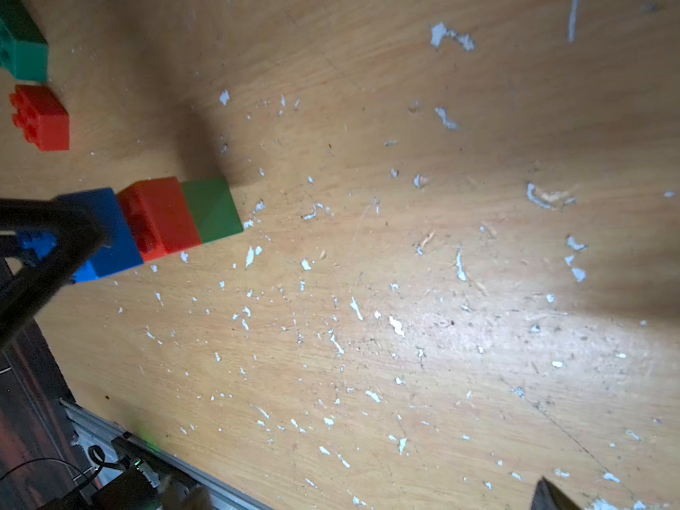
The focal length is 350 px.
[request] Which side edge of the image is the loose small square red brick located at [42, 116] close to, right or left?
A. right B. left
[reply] B
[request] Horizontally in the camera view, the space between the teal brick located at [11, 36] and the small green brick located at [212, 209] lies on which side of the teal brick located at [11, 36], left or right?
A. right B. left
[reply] A
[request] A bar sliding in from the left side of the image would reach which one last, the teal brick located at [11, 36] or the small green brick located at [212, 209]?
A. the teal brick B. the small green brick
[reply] B
